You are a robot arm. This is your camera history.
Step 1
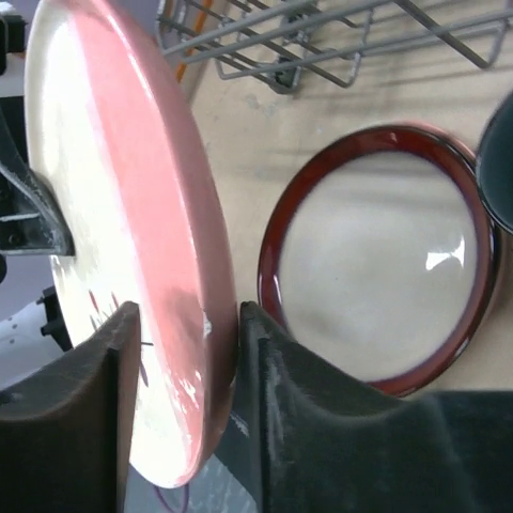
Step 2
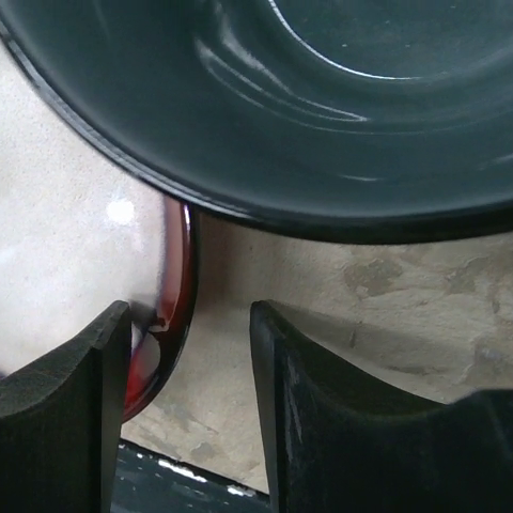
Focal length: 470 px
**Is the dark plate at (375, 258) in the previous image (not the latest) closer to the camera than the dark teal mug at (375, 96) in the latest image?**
no

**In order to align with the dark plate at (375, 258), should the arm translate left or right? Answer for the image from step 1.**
right

